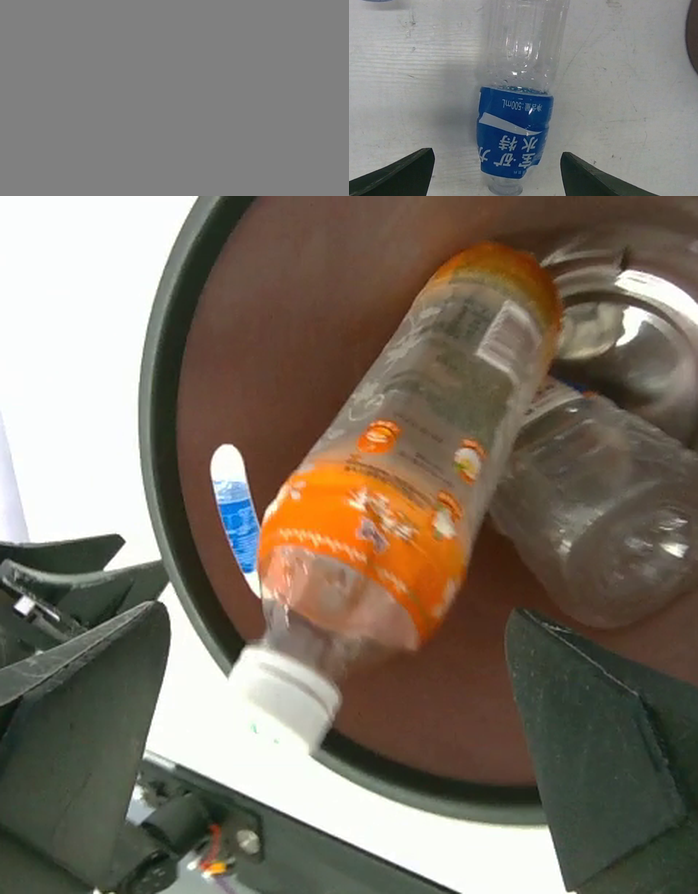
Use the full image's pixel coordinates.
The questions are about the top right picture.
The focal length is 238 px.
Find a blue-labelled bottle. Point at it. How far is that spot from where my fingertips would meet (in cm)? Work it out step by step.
Where the fingertips would meet: at (496, 155), depth ~ 14.9 cm
Blue-labelled bottle: at (515, 131), depth ~ 17.8 cm
Forward = object depth - fingertip depth = 17.8 - 14.9 = 2.9 cm
Right of the fingertips ~ 1.3 cm
Down from the fingertips ~ -1.4 cm
Distance = sqrt(forward**2 + right**2 + down**2) = sqrt(2.9**2 + 1.3**2 + (-1.4)**2) = 3.5 cm
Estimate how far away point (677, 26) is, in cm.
25.5
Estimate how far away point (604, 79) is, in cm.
25.2
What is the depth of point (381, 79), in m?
0.209
